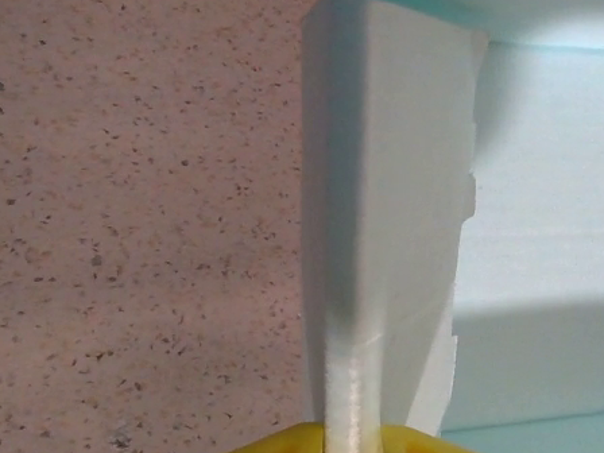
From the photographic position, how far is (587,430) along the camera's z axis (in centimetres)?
13.2

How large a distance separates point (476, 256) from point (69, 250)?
16.9cm

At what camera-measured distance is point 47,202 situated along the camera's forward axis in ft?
0.733

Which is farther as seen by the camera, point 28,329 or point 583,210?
point 28,329

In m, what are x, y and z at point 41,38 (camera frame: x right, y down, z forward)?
(-0.116, -0.084, 0.249)

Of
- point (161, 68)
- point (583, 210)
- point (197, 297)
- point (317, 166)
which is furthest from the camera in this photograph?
point (161, 68)

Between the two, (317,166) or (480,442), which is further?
(480,442)

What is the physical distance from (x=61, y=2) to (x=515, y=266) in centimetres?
24.2

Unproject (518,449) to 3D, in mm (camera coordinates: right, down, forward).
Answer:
(55, 57, 127)

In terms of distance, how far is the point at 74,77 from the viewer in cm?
24.9

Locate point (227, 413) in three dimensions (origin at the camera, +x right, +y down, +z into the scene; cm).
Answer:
(-3.2, 8.0, 22.2)

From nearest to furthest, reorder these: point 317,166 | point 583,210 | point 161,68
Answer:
1. point 317,166
2. point 583,210
3. point 161,68

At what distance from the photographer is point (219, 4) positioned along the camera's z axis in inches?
11.89

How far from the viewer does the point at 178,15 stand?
0.287 m

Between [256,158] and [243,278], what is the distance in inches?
2.58

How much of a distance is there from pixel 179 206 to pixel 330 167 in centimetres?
19.0

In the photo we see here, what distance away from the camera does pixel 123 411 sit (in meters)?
0.205

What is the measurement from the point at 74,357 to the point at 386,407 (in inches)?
6.34

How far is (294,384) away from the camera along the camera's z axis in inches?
9.40

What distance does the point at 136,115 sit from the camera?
25.6 centimetres

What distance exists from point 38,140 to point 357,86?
0.205 m

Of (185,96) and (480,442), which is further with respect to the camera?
(185,96)

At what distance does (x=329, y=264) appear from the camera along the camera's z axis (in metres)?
0.071
